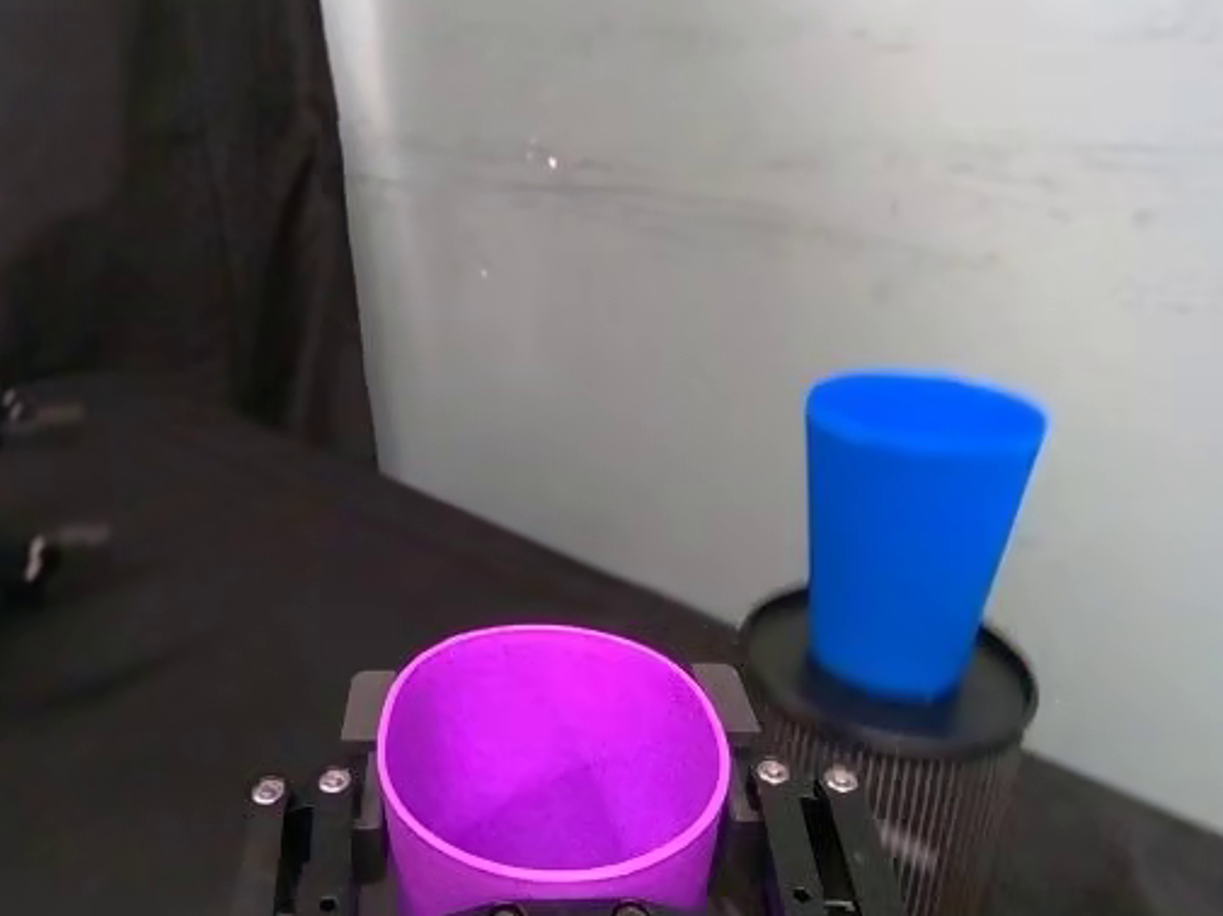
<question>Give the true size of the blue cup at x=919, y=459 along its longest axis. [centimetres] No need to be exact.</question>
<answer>10cm</answer>
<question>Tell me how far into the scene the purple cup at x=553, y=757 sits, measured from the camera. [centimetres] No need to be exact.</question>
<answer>17cm</answer>
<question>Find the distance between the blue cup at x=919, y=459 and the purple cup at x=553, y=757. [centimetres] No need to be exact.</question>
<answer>13cm</answer>
